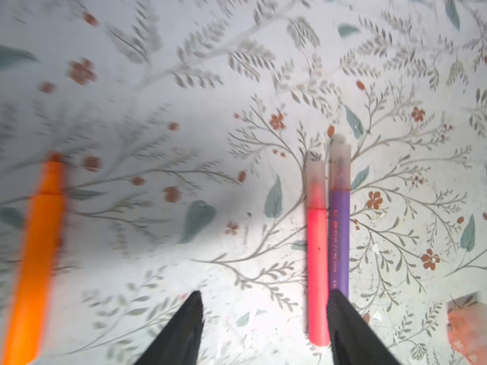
Operator: How much should the hand move up or down, in its own frame, to line up with the translucent pen cap near [340, 147] (cm)?
Robot: 3.0 cm up
Operator: in the cam frame, jaws up or down toward the orange pen near [27, 318]
Robot: Down
Operator: Is the target, the translucent pen cap near [340, 147], left or right of where the fingers are?
Robot: Right
Operator: Determine if the orange pen near [27, 318] is positioned left of the end effector.
Robot: Yes
